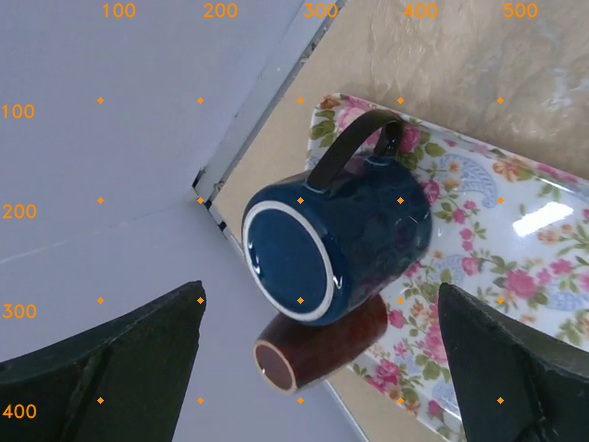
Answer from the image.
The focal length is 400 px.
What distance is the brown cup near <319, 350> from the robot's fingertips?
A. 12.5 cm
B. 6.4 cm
A
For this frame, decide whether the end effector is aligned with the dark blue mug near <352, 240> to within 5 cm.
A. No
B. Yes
B
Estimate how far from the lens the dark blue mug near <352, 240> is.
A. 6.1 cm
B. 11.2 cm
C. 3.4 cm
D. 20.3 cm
D
